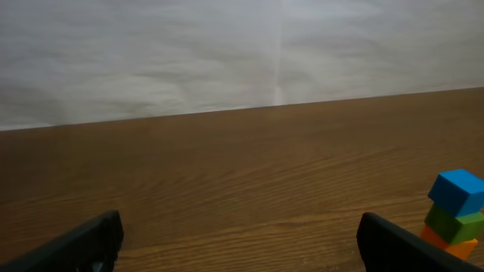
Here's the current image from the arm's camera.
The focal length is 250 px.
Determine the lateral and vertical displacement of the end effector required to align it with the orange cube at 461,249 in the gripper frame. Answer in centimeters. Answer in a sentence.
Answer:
It's 19.7cm right and 11.5cm down.
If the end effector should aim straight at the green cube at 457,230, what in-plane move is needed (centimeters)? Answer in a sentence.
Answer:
Correction is 18.2cm right and 8.8cm down.
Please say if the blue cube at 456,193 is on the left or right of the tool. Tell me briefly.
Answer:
Hmm, right.
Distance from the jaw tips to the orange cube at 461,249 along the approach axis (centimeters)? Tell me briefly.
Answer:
Something like 9.3cm.
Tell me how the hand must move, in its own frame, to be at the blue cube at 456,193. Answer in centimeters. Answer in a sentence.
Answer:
The gripper should go 17.8cm right, 6.0cm down and 10.2cm forward.
